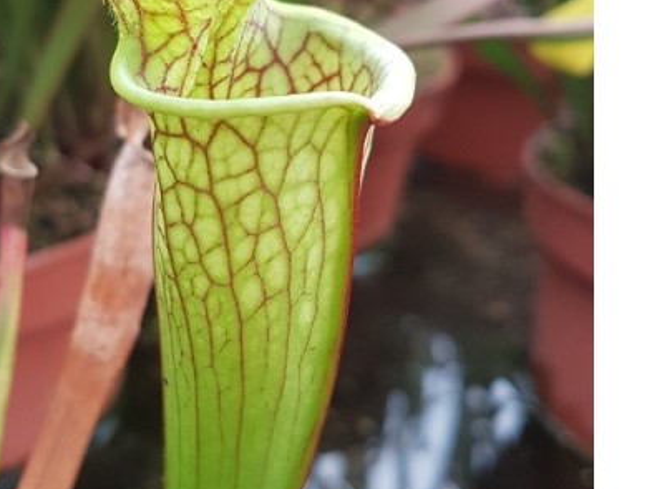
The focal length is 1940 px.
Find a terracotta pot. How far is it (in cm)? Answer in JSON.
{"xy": [561, 294], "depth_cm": 67.7}
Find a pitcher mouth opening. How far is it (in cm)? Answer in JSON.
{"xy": [296, 101], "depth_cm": 36.6}
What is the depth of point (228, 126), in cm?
37.1
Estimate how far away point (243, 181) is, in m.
0.376
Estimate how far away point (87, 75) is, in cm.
63.8
